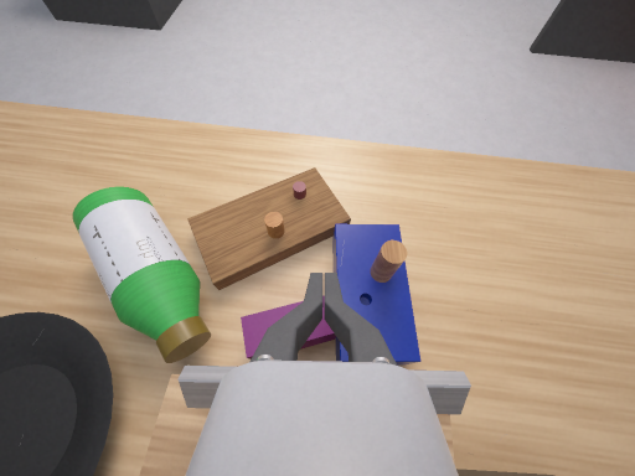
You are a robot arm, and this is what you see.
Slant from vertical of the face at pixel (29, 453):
90 degrees
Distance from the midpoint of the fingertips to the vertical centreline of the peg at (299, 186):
10.6 cm
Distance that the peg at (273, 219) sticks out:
1.9 cm
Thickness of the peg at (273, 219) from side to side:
1.4 cm
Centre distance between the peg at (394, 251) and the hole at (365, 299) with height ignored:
2.4 cm
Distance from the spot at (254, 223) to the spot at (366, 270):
10.1 cm
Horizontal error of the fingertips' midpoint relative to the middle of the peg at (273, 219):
7.5 cm
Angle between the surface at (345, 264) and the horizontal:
0 degrees
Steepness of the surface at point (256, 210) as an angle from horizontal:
0 degrees
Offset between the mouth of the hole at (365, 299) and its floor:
1.0 cm
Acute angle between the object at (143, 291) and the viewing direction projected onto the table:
41 degrees
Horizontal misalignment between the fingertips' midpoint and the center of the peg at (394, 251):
5.1 cm
